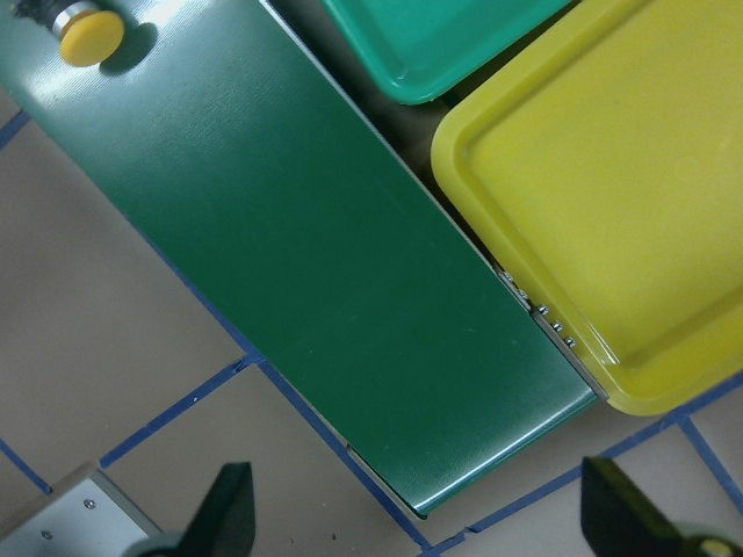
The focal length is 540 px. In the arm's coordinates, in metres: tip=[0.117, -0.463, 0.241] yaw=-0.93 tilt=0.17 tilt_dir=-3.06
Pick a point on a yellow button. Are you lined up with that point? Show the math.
Yellow button: pixel (94, 35)
Spot straight below the gripper: (420, 304)
Error right in the picture ≈ -0.177 m
Error up in the picture ≈ 0.159 m
Picture right, in the arm's axes = (cos(yaw), sin(yaw)) = (cos(-0.93), sin(-0.93)) = (0.598, -0.802)
Picture up, in the arm's axes = (-sin(yaw), cos(yaw)) = (0.802, 0.598)
Move = error right × picture right + error up × picture up = -0.177 × (0.598, -0.802) + 0.159 × (0.802, 0.598) = (0.022, 0.237) m
Goal = tip + move = (0.117, -0.463) + (0.022, 0.237) = (0.139, -0.226) m
Distance to move = √(0.022² + 0.237²) = 0.238 m
Lined up (within 0.02 m)? 0.238 ≥ 0.02, so no
